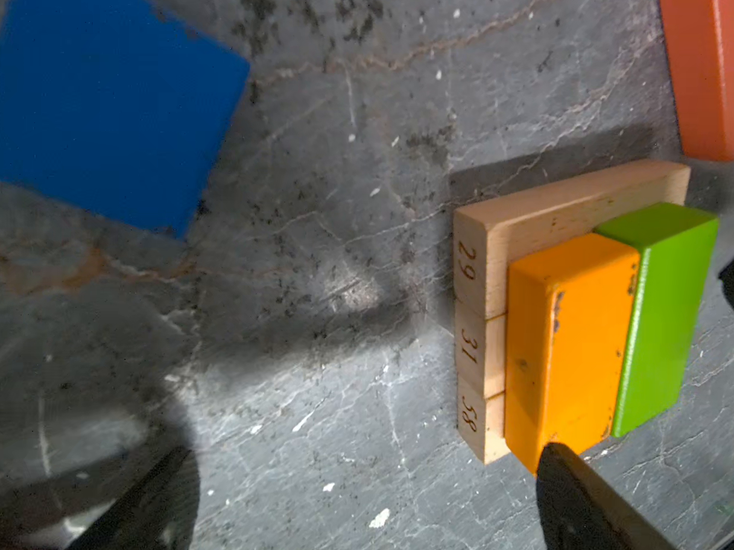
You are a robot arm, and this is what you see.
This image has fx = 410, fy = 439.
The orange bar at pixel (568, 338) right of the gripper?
Yes

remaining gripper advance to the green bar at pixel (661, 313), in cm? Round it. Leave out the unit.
3

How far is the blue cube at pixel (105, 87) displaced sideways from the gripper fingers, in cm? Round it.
left by 4

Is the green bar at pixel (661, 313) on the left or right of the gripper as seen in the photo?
right

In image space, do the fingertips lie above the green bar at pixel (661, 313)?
No

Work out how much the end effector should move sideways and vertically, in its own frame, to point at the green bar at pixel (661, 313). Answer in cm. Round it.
right by 8, up by 2

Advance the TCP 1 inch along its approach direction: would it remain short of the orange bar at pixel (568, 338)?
No

